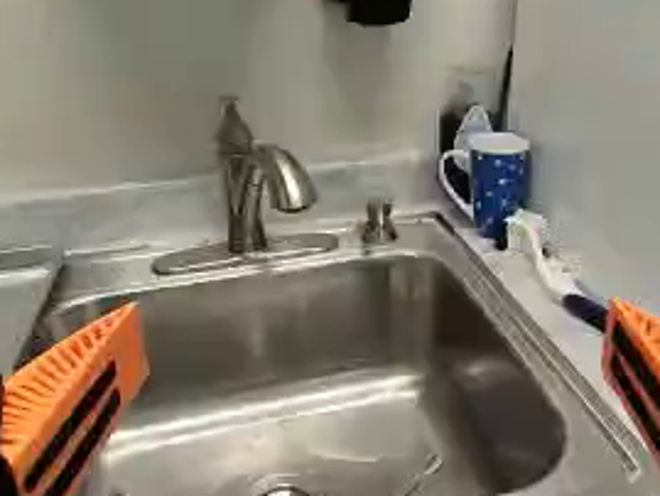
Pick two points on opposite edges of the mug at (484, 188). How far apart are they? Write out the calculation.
Actual size ~ 14.8 cm
Endpoints: (484, 133), (484, 234)
Apparent size = 234 - 133 = 101 px
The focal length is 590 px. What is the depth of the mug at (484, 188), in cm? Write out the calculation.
Depth = focal length * actual size / apparent size = 590 * 14.8 / 101 = 86.5 cm
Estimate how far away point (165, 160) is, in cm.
86.5
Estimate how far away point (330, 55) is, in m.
0.869
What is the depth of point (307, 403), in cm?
83.4
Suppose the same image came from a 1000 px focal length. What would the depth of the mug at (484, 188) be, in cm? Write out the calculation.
Depth = focal length * actual size / apparent size = 1000 * 14.8 / 101 = 146.5 cm
